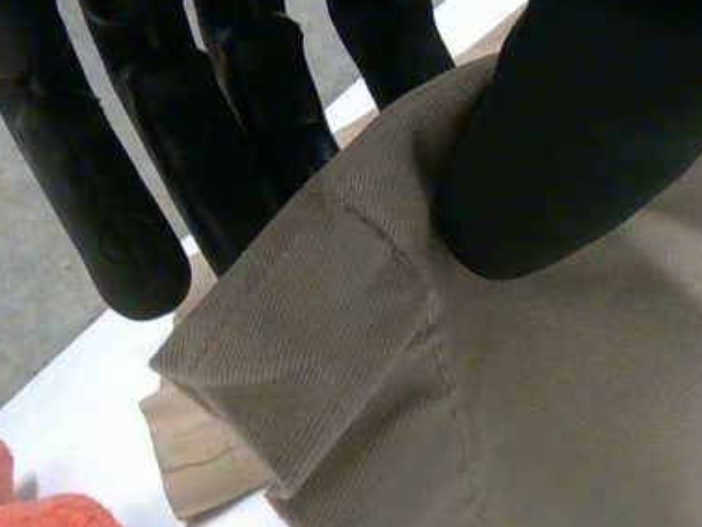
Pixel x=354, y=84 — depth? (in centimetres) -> Roughly 73.8 centimetres.
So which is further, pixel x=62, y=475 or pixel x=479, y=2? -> Pixel x=479, y=2.
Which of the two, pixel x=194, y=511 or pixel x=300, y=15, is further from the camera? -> Pixel x=300, y=15.
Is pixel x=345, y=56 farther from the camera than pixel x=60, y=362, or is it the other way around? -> Pixel x=345, y=56.
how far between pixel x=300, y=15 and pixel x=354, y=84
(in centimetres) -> Roughly 8.3 centimetres.
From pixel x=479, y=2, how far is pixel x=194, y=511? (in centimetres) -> Roughly 55.3 centimetres.
